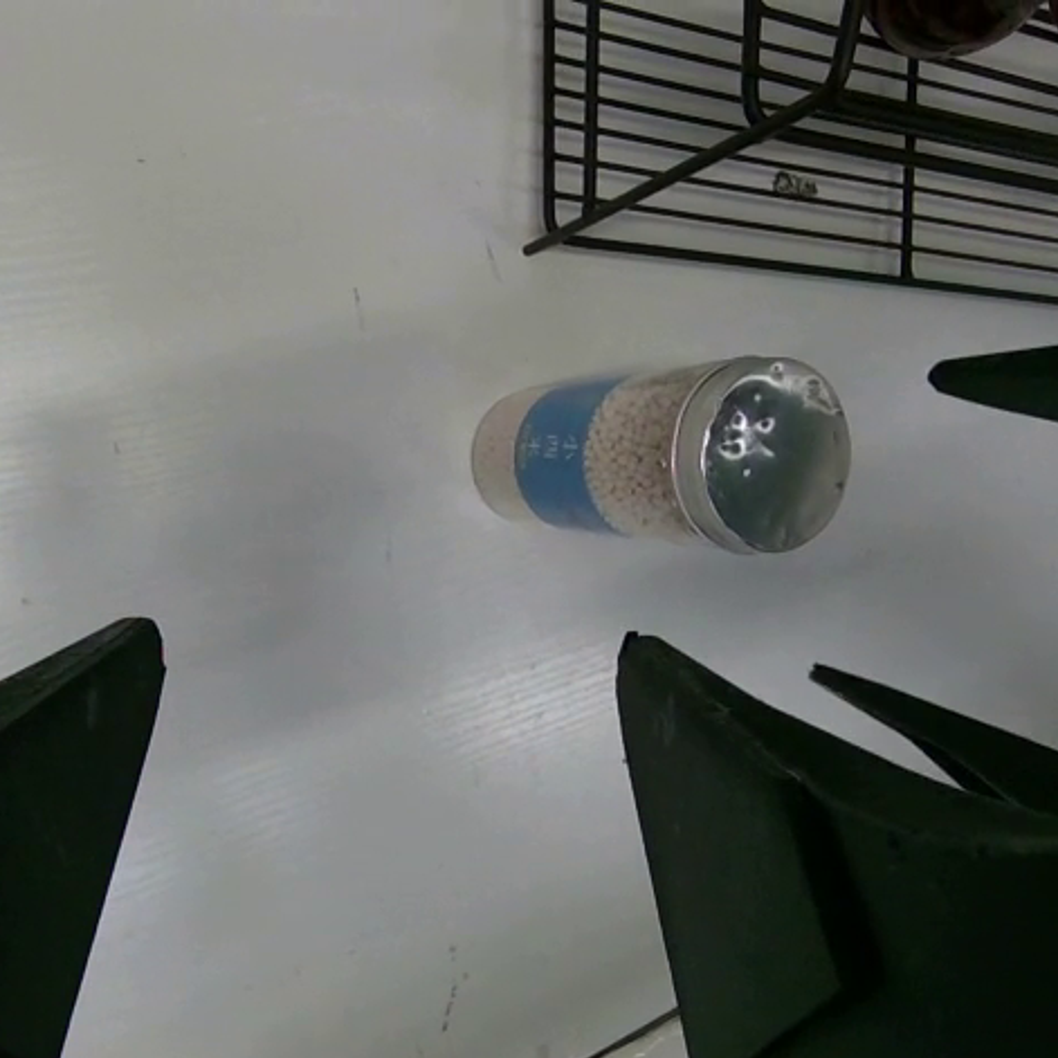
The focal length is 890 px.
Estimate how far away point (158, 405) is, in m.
0.332
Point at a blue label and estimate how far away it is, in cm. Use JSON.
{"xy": [551, 436], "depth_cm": 32.1}
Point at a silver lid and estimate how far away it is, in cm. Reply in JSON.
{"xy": [762, 448], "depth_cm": 25.2}
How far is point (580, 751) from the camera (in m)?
0.414
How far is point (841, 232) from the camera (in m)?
0.445
